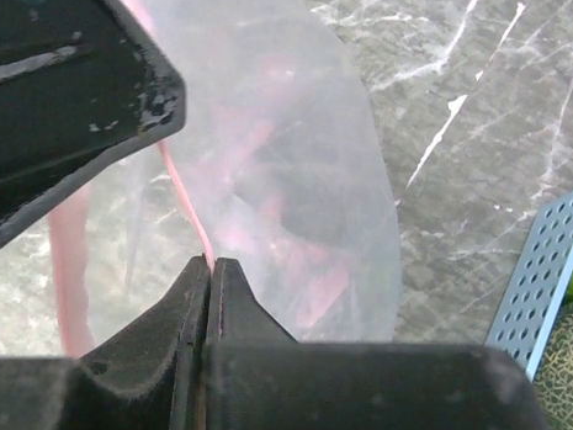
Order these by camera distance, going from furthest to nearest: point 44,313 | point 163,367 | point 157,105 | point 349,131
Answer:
point 349,131, point 44,313, point 157,105, point 163,367

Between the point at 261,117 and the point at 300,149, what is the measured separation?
3.9 cm

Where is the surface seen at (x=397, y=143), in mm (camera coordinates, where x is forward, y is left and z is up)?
(448, -90, 59)

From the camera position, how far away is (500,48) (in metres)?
0.48

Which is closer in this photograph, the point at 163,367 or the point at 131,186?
the point at 163,367

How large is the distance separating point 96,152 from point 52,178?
13 mm

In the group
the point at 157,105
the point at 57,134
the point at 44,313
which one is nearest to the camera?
the point at 57,134

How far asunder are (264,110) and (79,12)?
0.34 m

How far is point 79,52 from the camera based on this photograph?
93 mm

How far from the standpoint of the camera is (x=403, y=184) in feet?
1.44

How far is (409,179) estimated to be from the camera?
0.44m

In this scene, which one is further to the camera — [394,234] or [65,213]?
[394,234]

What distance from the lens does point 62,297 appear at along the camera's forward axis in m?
0.38

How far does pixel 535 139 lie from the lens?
0.47m

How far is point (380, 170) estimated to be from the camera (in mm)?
439

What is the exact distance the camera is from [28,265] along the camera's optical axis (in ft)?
1.25

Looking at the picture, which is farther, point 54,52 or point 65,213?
point 65,213

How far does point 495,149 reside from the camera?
18.11 inches

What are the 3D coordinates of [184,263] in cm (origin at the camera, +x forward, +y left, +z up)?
(39.8, 7.8, -3.6)

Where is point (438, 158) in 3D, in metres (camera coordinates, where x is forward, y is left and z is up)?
(0.450, -0.123, 0.047)

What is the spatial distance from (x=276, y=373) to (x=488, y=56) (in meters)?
0.50

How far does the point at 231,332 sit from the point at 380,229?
0.34 meters

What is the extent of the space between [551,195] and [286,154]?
222 mm
